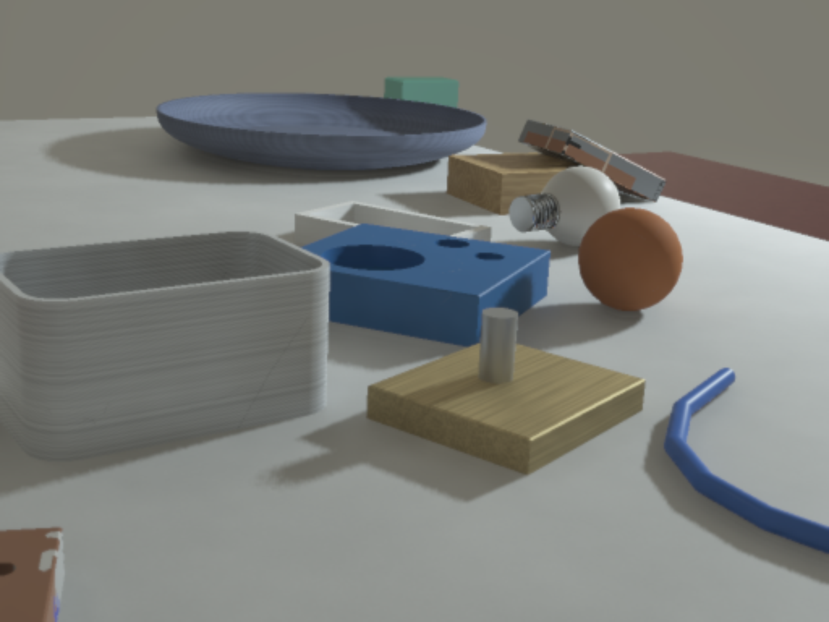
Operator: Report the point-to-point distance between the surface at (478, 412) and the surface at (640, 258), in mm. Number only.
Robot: 139
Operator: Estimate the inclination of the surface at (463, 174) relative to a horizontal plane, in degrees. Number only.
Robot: 90
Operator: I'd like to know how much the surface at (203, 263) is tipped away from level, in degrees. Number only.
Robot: 90
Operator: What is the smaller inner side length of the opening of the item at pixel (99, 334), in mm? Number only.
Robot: 51
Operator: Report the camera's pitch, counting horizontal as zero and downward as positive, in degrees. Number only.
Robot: 17
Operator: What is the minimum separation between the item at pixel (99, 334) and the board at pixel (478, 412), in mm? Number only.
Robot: 14
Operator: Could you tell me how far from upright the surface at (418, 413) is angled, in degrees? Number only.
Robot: 1
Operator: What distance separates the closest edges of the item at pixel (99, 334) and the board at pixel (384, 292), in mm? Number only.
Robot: 48
